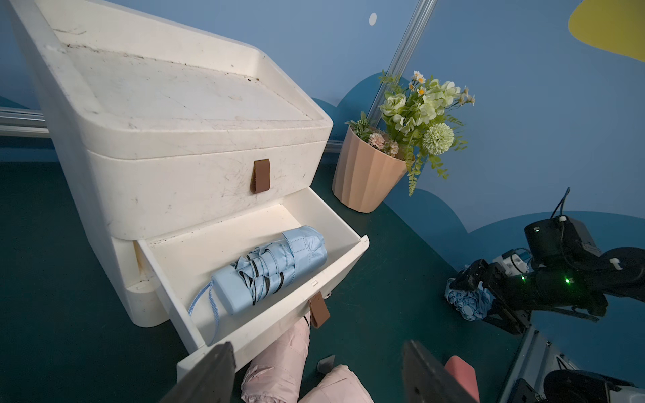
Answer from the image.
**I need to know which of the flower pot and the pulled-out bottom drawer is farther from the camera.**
the flower pot

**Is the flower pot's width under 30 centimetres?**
yes

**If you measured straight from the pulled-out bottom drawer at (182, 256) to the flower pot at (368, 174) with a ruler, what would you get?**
43.1 centimetres

